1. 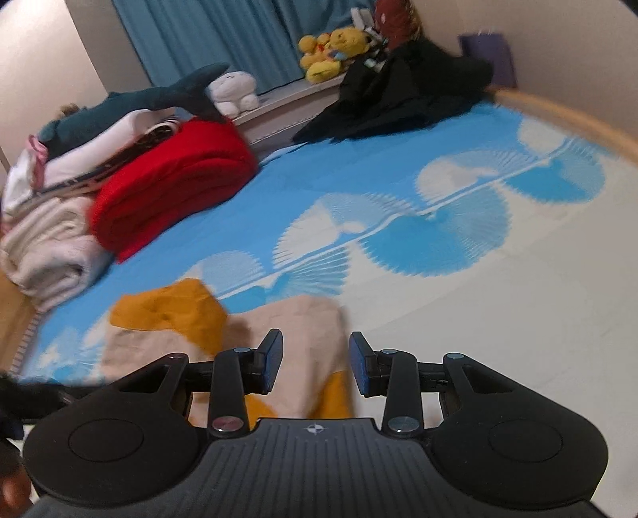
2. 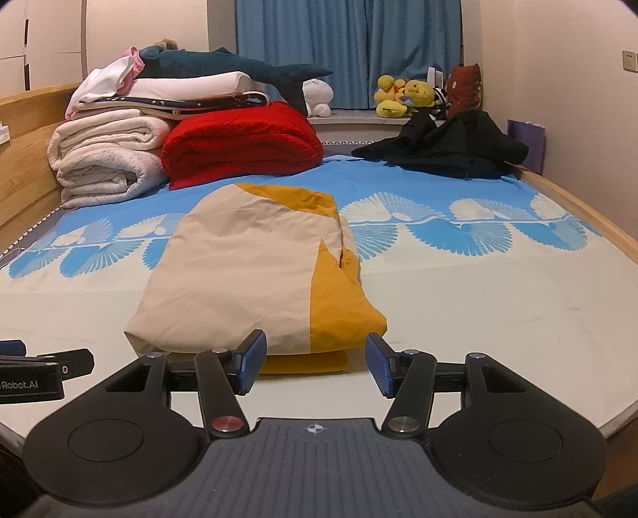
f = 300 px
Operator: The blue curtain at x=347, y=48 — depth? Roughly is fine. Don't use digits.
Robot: Sixty-six inches.
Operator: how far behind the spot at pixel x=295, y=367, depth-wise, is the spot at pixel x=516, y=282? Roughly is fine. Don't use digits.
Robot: Five inches.
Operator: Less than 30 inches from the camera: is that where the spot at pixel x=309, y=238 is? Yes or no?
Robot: Yes.
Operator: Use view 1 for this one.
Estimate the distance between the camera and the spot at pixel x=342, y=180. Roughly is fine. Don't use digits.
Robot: Twenty-six inches.
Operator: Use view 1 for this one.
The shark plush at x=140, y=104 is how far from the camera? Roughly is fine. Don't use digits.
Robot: Thirty inches.
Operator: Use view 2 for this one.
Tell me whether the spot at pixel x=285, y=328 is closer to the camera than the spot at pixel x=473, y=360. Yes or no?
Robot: No.
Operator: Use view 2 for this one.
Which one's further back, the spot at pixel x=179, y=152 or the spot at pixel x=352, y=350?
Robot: The spot at pixel x=179, y=152.
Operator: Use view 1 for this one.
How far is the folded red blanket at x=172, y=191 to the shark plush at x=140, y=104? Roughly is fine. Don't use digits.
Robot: Fifteen inches.
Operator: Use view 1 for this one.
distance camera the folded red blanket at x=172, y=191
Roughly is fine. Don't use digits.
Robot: Thirty-one inches.
